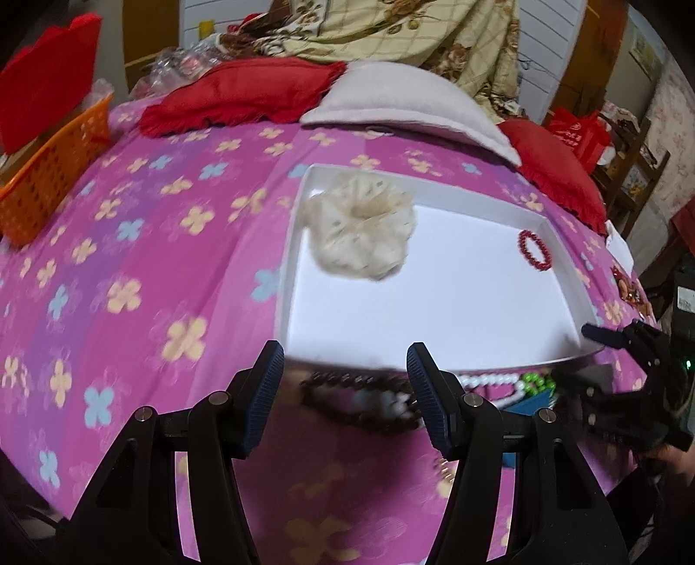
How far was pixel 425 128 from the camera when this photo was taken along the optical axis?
40.4cm

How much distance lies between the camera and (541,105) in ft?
2.784

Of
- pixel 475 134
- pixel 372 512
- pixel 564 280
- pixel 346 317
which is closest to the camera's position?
pixel 372 512

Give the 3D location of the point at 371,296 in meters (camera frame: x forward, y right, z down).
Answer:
(0.219, 0.022, 0.010)

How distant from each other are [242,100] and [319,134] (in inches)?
6.73

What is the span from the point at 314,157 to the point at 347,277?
0.202 m

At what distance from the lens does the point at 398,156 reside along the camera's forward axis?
1.224 feet

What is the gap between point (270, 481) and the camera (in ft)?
0.425

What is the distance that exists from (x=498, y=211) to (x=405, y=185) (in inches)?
5.34

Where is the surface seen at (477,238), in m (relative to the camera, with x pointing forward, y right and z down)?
(0.285, 0.158, -0.054)

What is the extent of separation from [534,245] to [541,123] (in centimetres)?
127.7

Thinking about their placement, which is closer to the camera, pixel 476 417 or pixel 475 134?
pixel 476 417

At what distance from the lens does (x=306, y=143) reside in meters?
0.351

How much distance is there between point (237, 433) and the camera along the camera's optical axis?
0.213 feet

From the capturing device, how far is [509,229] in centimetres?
31.2

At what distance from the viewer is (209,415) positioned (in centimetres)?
6.6

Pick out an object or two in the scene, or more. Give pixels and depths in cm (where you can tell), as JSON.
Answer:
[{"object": "pink flowered bedspread", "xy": [152, 260], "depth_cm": 20.7}, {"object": "green bead bracelet", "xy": [536, 383]}, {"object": "red bead bracelet", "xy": [535, 251]}, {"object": "cream lace scrunchie", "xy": [360, 230]}, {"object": "white tray", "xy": [434, 339], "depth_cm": 20.4}, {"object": "white pillow", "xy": [413, 113], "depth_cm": 38.0}]

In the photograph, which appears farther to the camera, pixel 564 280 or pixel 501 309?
pixel 564 280
